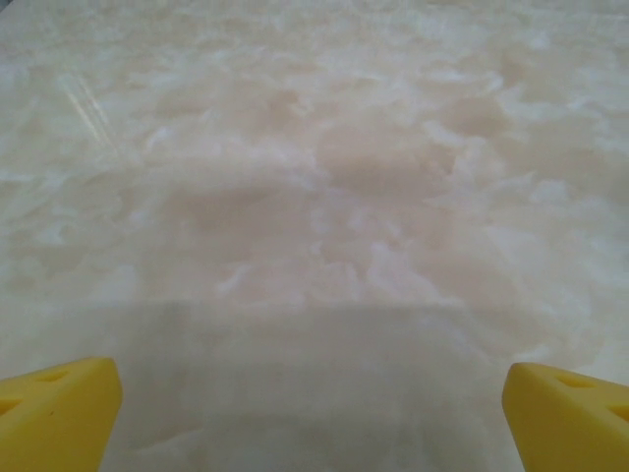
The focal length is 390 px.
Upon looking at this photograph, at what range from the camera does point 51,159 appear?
0.696ft

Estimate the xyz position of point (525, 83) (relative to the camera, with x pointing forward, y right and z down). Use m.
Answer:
(0.235, 0.133, -0.096)

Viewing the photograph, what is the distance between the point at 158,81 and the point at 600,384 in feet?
0.886

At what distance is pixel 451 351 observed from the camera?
0.466 ft

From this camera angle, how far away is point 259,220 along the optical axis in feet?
0.595

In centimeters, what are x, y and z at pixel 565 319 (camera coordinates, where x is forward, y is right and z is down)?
(14.7, 9.9, 3.1)

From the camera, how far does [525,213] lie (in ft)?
0.581

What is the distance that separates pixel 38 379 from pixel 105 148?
169 mm

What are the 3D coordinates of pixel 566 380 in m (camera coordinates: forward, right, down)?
(0.081, 0.055, 0.030)

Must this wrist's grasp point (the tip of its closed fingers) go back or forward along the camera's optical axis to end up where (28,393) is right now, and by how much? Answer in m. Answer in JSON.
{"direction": "back", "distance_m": 0.022}

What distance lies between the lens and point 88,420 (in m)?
0.083

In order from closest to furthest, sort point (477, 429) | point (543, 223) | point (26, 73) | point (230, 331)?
point (477, 429) → point (230, 331) → point (543, 223) → point (26, 73)

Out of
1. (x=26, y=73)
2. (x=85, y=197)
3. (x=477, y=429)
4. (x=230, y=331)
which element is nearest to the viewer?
(x=477, y=429)

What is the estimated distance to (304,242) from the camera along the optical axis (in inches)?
6.81

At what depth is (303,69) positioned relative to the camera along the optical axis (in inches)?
9.94

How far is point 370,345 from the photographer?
0.475 ft

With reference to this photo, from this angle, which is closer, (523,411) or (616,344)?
(523,411)

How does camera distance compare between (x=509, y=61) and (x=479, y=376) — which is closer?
(x=479, y=376)

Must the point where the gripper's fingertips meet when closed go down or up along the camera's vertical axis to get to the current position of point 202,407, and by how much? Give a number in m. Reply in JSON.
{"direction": "down", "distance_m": 0.025}

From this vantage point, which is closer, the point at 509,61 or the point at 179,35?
the point at 509,61

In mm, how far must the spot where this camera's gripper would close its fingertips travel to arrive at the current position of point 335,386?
47

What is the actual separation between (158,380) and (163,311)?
0.091 ft

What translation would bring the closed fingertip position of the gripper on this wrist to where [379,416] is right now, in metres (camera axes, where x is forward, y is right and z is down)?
(0.037, 0.024, 0.026)

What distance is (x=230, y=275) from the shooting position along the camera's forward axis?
165mm

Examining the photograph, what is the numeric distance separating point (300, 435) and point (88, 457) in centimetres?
6.6

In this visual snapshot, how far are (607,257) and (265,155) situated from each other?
0.539ft

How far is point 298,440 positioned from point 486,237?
11.5cm
